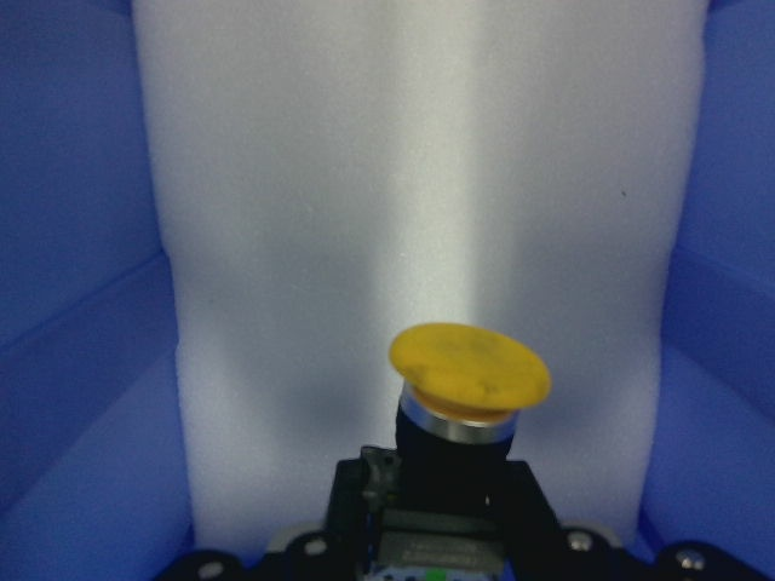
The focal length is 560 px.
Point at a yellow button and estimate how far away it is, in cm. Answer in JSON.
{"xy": [475, 369], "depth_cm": 14.5}
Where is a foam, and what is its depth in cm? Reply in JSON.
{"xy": [378, 168], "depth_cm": 18.3}
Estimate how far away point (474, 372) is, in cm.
14.4
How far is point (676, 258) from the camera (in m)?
0.188
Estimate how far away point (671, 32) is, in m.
0.170
